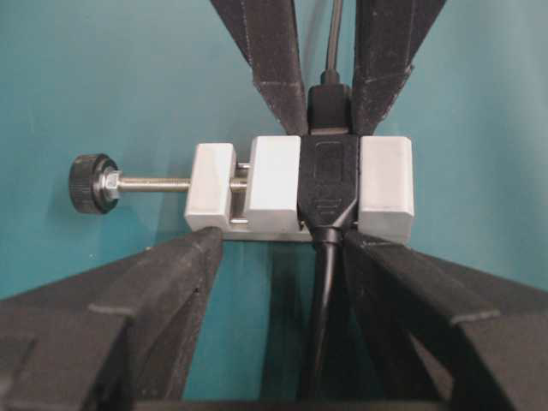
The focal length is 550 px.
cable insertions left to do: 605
Question: Which one's further back, pixel (211, 369) or pixel (235, 123)? Use a full sentence.
Answer: For pixel (211, 369) versus pixel (235, 123), the deeper object is pixel (235, 123).

Question: The knobbed screw at pixel (90, 182) to pixel (370, 362), how far? Round it. Use a full sentence.
Answer: distance from the knobbed screw at pixel (90, 182) to pixel (370, 362) is roughly 10 centimetres

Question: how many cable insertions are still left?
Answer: 605 insertions

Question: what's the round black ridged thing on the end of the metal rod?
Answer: a screw knob

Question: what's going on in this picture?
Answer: dark gripper fingers are around a black cable and its connector, which sits between the white blocks of a small screw clamp on a teal surface.

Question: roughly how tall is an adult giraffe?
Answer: around 5 metres

Question: what depth is the point at pixel (328, 180) at
Round it. Use a full sentence.
Answer: Looking through the camera, the point at pixel (328, 180) is about 16 centimetres away.

